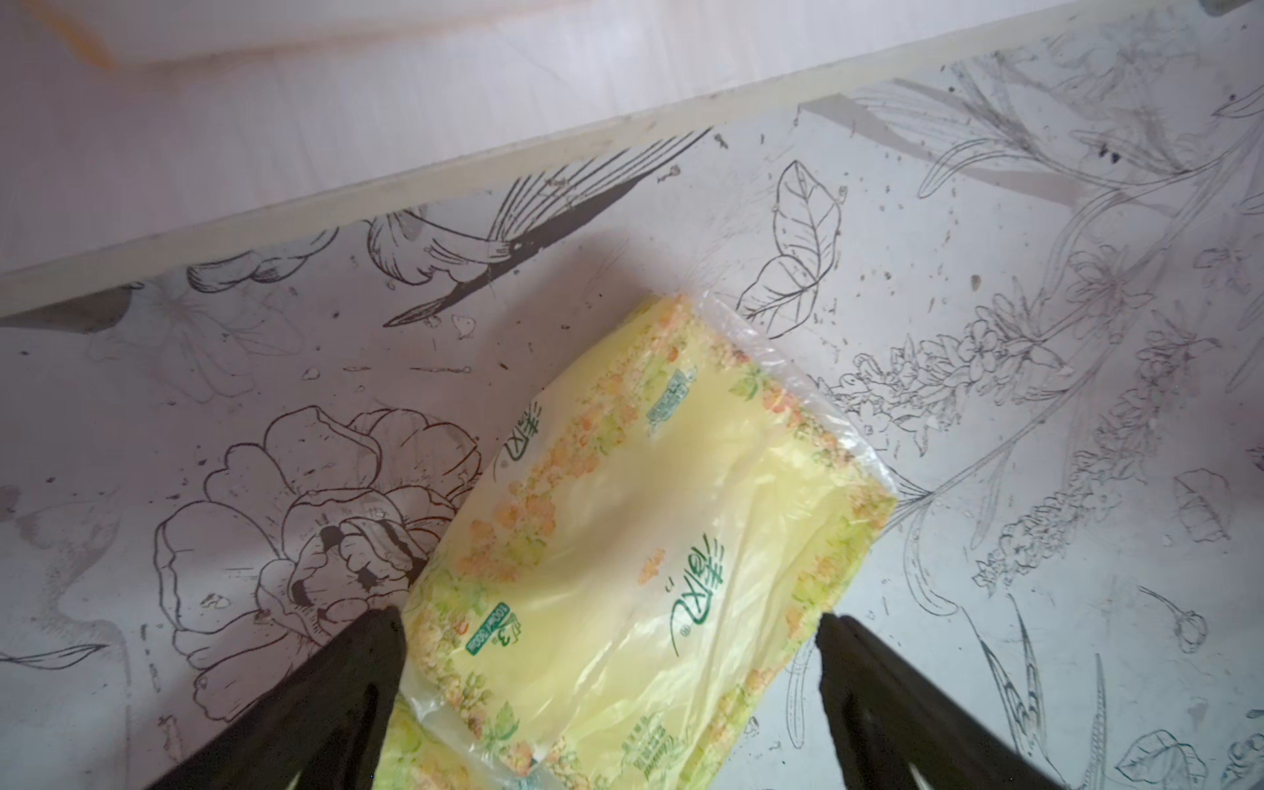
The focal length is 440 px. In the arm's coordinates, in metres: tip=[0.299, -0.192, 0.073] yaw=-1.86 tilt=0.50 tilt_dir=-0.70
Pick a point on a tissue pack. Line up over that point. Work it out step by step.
Tissue pack: pixel (651, 533)
Going straight down, the gripper lands at: (593, 585)
Offset right in the image ≈ 0.016 m
Offset up in the image ≈ 0.013 m
Image right, in the arm's axes = (cos(yaw), sin(yaw)) = (cos(-1.86), sin(-1.86)) = (-0.285, -0.958)
Image up, in the arm's axes = (-sin(yaw), cos(yaw)) = (0.958, -0.285)
Move = offset right * image right + offset up * image up = 0.016 * (-0.285, -0.958) + 0.013 * (0.958, -0.285) = (0.008, -0.019) m
Target = tip + move = (0.299, -0.192) + (0.008, -0.019) = (0.307, -0.211) m
Length of the move = sqrt(0.008^2 + (-0.019)^2) = 0.021 m
Lined up already (within 0.02 m)? 0.021 >= 0.02, so no
